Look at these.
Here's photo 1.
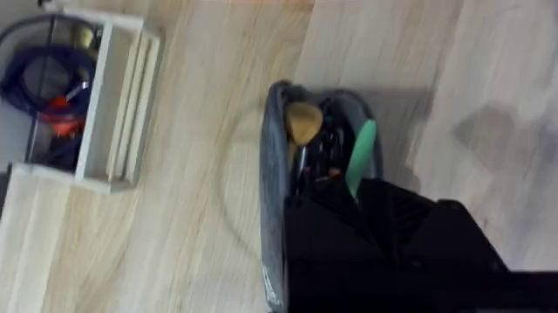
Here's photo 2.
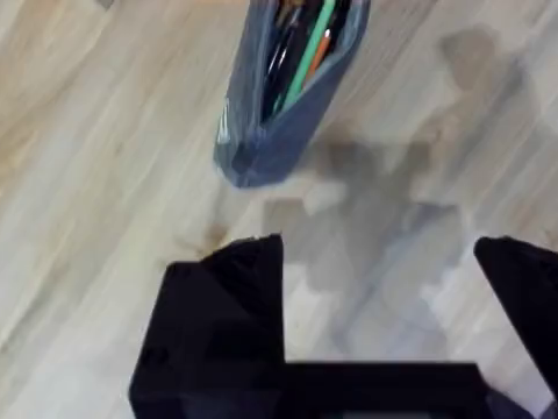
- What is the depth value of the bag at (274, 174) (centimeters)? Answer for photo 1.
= 23.9
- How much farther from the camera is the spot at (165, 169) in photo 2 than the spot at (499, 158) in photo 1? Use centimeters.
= 15.0
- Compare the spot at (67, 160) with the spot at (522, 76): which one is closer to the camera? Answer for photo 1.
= spot at (522, 76)
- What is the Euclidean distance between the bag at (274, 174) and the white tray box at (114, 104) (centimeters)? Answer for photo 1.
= 21.2
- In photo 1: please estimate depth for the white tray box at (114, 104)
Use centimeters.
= 34.0
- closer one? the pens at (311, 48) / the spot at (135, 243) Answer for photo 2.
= pens at (311, 48)
